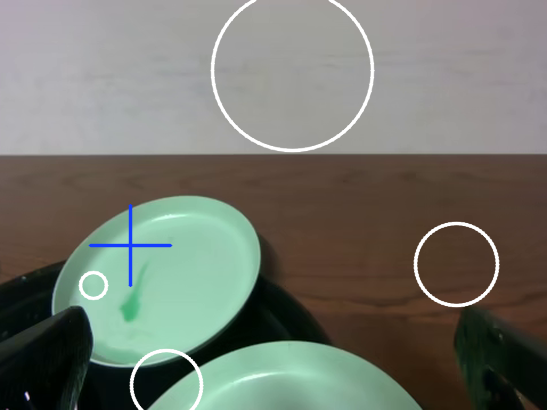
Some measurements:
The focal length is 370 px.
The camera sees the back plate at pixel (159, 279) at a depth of 334 mm.
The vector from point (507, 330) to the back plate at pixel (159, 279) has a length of 300 mm.
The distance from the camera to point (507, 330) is 79 mm.
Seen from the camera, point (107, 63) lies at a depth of 583 mm.
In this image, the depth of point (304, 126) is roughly 577 mm.
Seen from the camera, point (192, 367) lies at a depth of 272 mm.
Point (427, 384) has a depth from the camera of 251 mm.
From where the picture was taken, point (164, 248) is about 359 mm away.
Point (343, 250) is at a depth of 381 mm.
